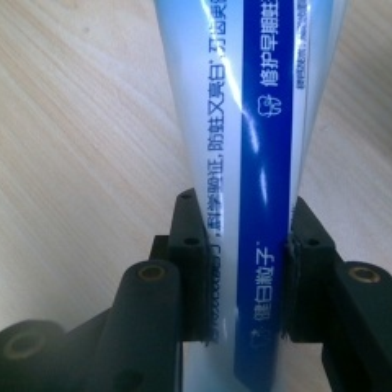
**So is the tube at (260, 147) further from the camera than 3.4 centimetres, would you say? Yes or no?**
yes

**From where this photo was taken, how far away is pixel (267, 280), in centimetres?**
8.3 centimetres

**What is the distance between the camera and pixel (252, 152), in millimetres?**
77 millimetres

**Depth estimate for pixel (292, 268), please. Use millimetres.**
78 millimetres

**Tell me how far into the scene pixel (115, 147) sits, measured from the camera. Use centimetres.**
17.2 centimetres

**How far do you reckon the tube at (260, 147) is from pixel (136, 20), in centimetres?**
13.7 centimetres

